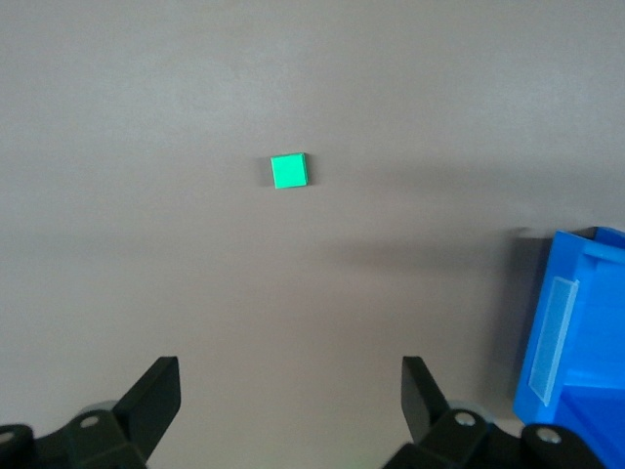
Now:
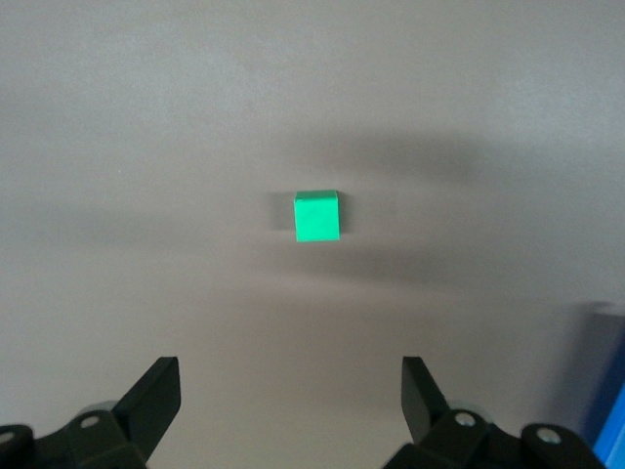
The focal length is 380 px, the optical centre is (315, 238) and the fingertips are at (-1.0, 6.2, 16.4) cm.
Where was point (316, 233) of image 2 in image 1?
[289, 180]
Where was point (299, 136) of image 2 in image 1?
[274, 114]
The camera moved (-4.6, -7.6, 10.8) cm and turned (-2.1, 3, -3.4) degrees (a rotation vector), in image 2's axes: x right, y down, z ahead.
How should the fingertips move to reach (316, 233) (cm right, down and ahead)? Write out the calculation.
Match in image 1: (289, 180)
Lens distortion: small
Corrected for the turn = (289, 180) rotated by (2.1, -3, 3.4) degrees = (273, 163)
Disparity in y = 163 - 233 = -70 px
Pixels from centre = 163 - 238 = -75 px
Depth = (focal length · move down - pixels from centre · move ahead) / disparity = (380 · (-7.6) - (-75) · 10.8) / (-70) = (-2888 - (-810)) / (-70) = -2078 / (-70) = 29.7 cm
Right of the camera = (x - centre x) · depth / focal length = (316 - 315) · 29.7 / 380 = 0.1 cm
Down from the camera = (y - centre y) · depth / focal length = (233 - 238) · 29.7 / 380 = -0.4 cm
Offset = (right, down, depth) - fingertips = (0.1, -0.4, 29.7) - (-1.0, 6.2, 16.4) = (1.1, -6.6, 13.3) cm
Is that point where the fingertips would close? no
